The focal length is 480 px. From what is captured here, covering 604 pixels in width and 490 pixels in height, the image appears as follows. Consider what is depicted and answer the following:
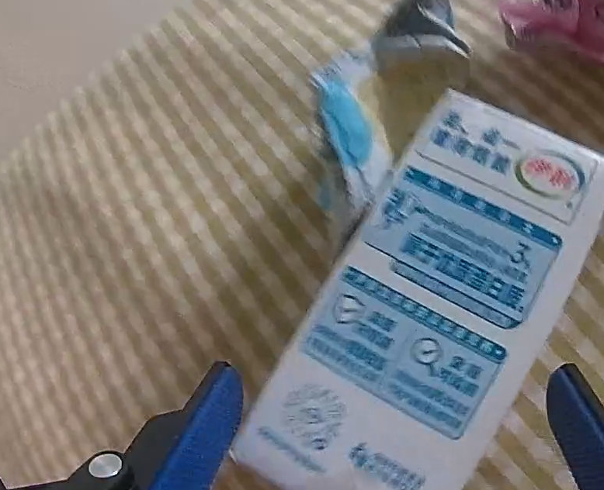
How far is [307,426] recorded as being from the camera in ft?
0.374

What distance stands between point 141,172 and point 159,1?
1.496 ft

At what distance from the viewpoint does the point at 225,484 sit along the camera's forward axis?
153 millimetres

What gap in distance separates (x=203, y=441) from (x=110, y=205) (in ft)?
0.466

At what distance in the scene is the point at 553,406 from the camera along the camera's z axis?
0.096 metres

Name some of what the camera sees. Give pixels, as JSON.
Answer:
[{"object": "milk carton", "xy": [432, 316]}]

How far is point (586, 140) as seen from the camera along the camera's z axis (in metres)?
0.146

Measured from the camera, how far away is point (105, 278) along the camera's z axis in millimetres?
195

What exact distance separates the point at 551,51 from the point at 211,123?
0.476 ft

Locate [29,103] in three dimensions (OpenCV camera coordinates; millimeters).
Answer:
(-312, -153, 455)

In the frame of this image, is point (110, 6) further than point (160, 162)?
Yes

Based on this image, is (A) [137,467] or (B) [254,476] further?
(B) [254,476]

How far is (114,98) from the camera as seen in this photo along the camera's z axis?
22.8 centimetres

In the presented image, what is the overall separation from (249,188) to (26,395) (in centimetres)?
14.6

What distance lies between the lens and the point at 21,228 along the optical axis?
0.226m

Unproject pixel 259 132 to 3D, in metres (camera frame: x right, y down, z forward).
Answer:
(-0.018, -0.045, 0.190)

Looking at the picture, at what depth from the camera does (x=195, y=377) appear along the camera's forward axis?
0.167 metres

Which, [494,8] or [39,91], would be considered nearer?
[494,8]
